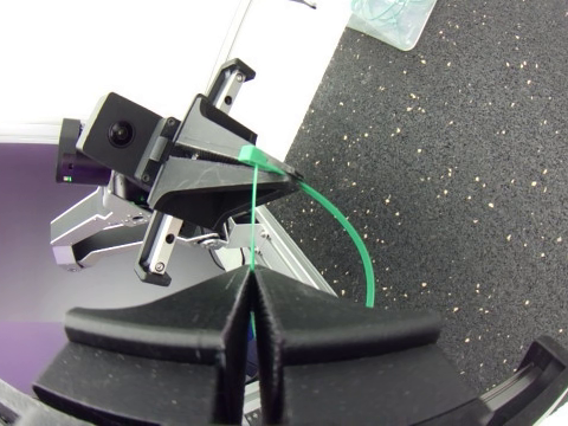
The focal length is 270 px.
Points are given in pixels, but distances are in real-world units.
How far is pixel (387, 32) from pixel (156, 266)?
33.9 cm
Estimate how far from the lens pixel (454, 301) is.
25.7 cm
How far away does pixel (387, 32) sit from the point where this was shot?
25.2 cm
depth of pixel (191, 38)
55.8 cm
Which object has the greater depth, pixel (379, 34) or pixel (162, 31)?
Pixel (162, 31)
